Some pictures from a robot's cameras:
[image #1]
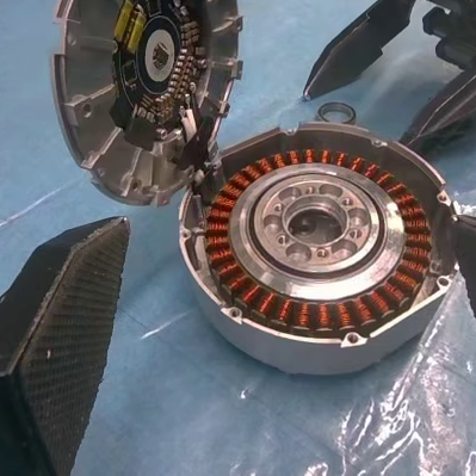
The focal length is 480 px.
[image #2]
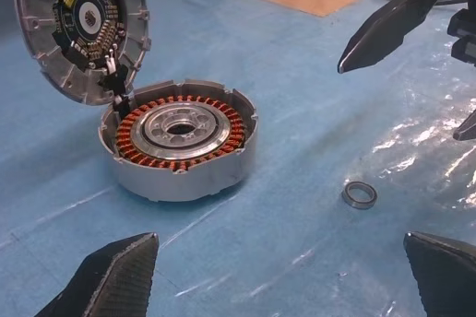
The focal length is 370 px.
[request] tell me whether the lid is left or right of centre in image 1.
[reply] left
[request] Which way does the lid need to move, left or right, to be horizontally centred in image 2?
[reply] right
